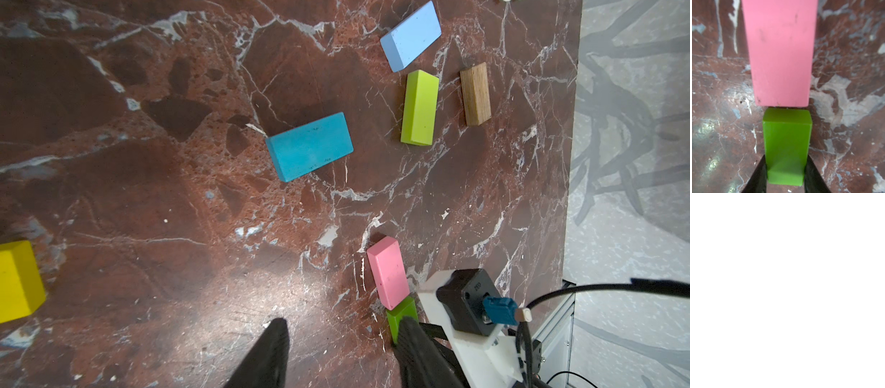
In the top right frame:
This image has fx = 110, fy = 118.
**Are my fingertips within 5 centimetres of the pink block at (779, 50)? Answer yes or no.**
No.

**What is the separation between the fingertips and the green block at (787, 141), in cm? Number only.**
3.4

